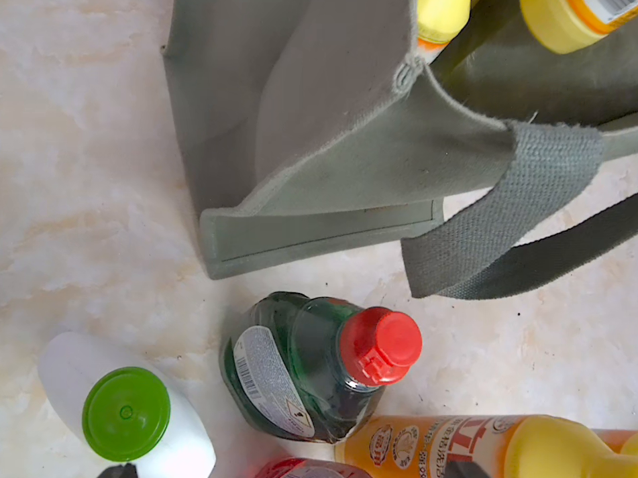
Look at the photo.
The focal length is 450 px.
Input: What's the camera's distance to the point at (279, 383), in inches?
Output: ~9.9 inches
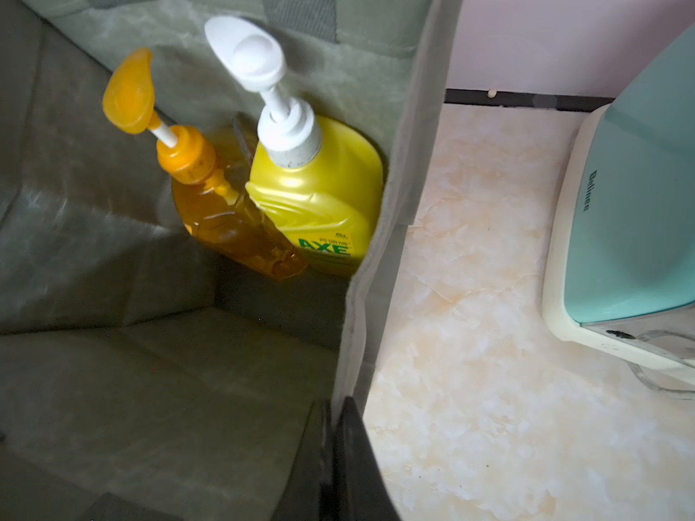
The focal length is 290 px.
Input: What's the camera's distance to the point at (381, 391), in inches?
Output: ~13.9 inches
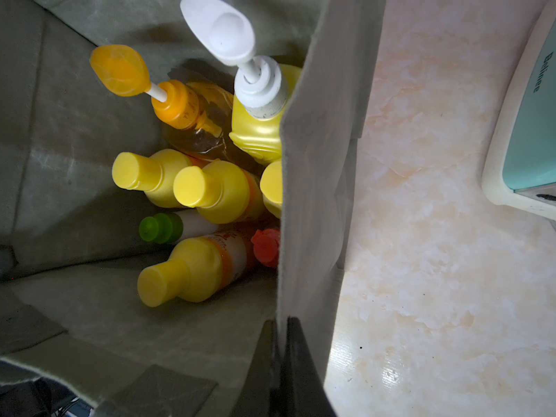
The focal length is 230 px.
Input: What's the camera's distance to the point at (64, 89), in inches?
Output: ~7.2 inches
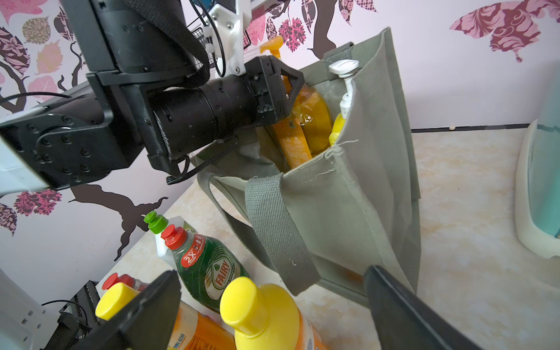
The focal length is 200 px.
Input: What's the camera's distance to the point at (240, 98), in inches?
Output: ~8.2 inches
